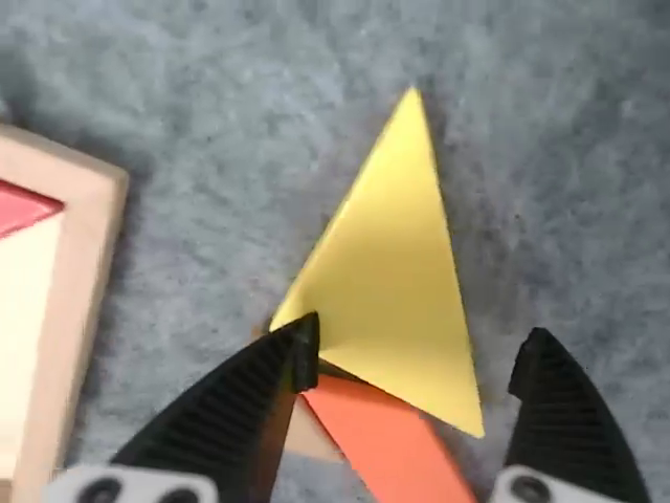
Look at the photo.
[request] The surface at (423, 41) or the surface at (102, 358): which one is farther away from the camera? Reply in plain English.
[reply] The surface at (102, 358) lies farther out.
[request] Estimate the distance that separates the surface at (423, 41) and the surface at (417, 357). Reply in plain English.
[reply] Estimated: 0.07 metres.
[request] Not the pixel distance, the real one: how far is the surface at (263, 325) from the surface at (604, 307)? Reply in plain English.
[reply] My estimate is 0.09 metres.
